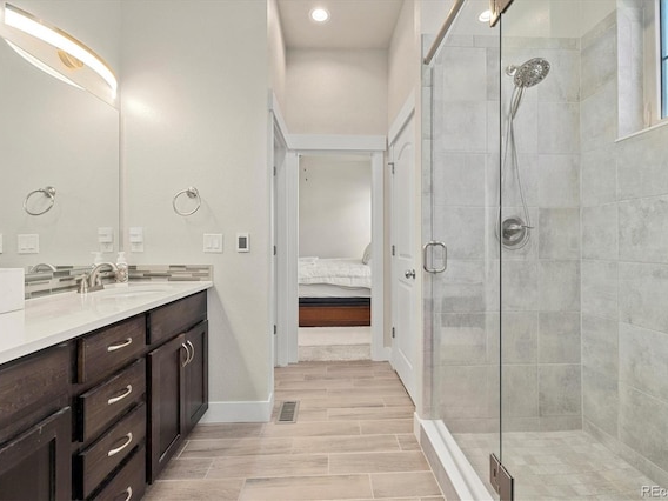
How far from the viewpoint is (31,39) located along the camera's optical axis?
5.95ft

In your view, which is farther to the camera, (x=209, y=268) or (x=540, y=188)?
(x=209, y=268)

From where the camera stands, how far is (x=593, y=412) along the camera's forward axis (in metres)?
1.71

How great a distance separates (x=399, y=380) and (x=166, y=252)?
79.3 inches

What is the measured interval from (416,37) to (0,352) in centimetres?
236

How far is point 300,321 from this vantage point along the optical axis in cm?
460

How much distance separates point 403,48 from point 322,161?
4.74 m

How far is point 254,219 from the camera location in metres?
2.43

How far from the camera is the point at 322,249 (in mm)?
7607

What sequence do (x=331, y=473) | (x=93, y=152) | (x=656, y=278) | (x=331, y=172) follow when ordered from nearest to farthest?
(x=656, y=278) → (x=331, y=473) → (x=93, y=152) → (x=331, y=172)

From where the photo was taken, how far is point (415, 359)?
2389 millimetres

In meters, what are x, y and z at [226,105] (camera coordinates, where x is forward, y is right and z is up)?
(2.43, -0.68, 0.92)

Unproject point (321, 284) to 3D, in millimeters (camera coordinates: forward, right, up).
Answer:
(4785, -152, -420)

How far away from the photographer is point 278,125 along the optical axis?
292cm

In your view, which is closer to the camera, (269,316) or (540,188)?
(540,188)

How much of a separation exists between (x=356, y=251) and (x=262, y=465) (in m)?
5.87

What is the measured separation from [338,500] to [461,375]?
2.71ft

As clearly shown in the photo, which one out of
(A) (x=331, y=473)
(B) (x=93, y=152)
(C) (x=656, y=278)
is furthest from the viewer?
(B) (x=93, y=152)

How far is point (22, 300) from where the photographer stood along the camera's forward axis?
1389 millimetres

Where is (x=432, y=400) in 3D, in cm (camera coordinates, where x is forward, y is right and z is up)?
(213, 55, -84)

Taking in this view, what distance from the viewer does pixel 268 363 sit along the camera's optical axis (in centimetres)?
247

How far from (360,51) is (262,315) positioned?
2.69m

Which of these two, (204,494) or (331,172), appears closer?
(204,494)
